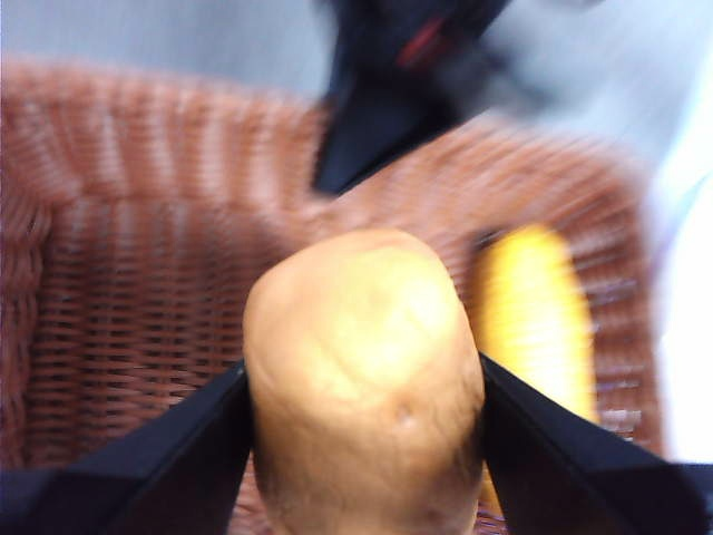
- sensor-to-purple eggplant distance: no purple eggplant in this image
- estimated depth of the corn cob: 25.6 cm
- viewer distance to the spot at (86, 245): 23.9 cm
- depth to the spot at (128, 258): 24.0 cm
